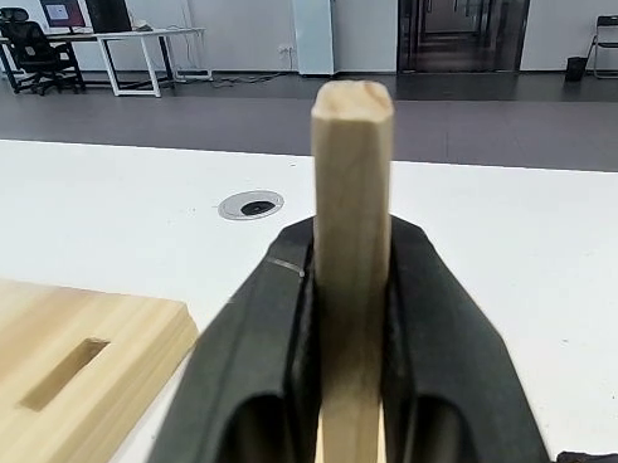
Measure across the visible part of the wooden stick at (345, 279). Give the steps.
Physical size ~ 1.3 cm
Edges: (315, 279), (387, 279)
Size in the image = 387 - 315 = 72 px
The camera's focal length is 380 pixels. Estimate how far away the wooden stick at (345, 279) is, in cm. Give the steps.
Distance = focal length * physical size / size in the image = 380 * 1.3 / 72 = 6.9 cm
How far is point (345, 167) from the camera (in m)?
0.062
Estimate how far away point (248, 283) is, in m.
0.066
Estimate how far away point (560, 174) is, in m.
0.344
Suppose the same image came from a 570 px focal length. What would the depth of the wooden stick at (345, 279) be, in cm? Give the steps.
Distance = focal length * physical size / size in the image = 570 * 1.3 / 72 = 10.3 cm
